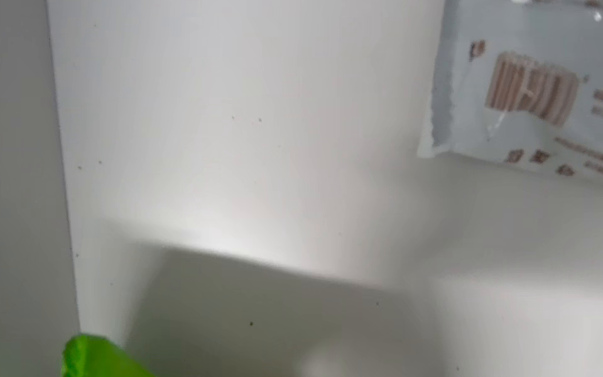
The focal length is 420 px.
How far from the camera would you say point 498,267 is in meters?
0.123

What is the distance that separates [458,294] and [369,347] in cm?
3.4

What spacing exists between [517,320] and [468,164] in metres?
0.052

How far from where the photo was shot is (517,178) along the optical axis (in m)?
0.118

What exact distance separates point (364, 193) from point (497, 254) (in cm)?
4.5

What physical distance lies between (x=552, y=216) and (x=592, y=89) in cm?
3.7

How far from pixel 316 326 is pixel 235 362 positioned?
31 millimetres

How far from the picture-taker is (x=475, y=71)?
0.331 feet

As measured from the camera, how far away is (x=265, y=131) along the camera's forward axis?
12.5 cm

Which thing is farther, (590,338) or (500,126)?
(590,338)

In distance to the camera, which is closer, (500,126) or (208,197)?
(500,126)

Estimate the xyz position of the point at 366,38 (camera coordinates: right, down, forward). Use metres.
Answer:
(0.018, -0.036, 0.116)

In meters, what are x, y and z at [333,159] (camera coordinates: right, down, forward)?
(0.010, -0.007, 0.124)

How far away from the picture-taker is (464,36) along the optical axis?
0.101 m

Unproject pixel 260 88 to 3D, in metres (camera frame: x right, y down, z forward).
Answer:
(-0.010, -0.025, 0.123)

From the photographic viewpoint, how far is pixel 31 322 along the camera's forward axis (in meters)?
0.127

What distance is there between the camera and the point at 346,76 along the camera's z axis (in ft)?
0.391

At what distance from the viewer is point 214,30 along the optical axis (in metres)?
0.122

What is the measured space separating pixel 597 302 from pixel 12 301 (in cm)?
16.9

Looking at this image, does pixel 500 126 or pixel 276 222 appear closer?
pixel 500 126

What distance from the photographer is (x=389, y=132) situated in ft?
0.395
